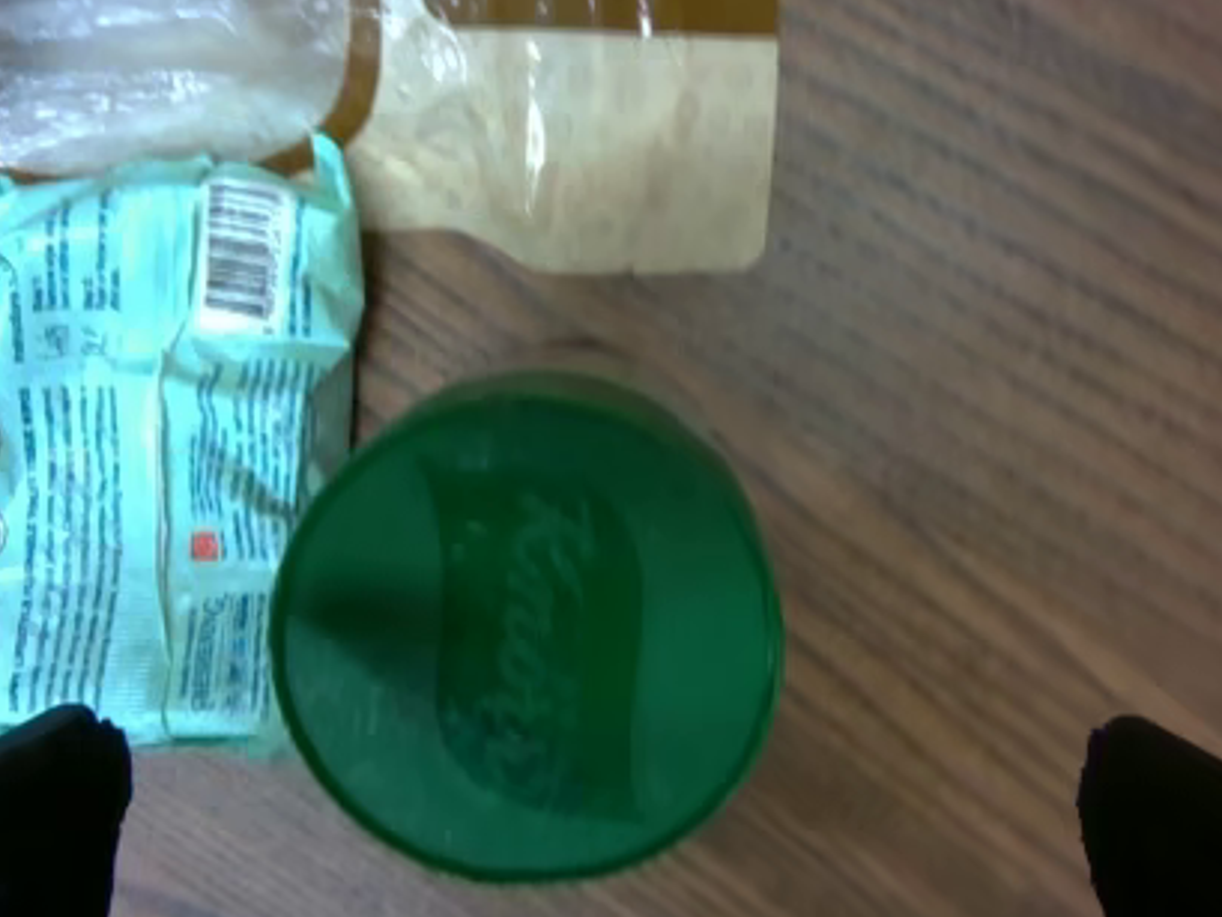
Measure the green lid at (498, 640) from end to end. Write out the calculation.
Actual span ≈ 6.5 cm
Edges: (284, 712), (763, 552)
Apparent span = √((763 − 284)² + (712 − 552)²) = 505 px
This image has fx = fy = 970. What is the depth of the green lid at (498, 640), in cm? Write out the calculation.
Distance from the camera = focal length × actual span / apparent span = 970 × 6.5 / 505 = 12.5 cm
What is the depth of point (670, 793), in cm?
12.4
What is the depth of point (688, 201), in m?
0.188
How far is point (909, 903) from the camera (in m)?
0.215
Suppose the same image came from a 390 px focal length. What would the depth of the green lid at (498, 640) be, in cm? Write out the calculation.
Distance from the camera = focal length × actual span / apparent span = 390 × 6.5 / 505 = 5.0 cm
